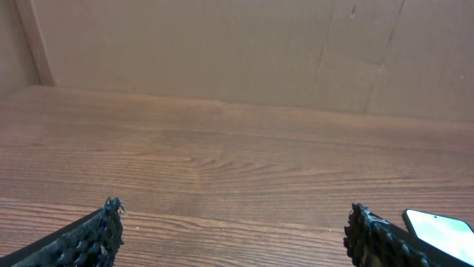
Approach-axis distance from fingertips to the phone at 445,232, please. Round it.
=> about 6 in
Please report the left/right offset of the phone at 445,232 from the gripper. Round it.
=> right: 10 in
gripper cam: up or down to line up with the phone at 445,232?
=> down
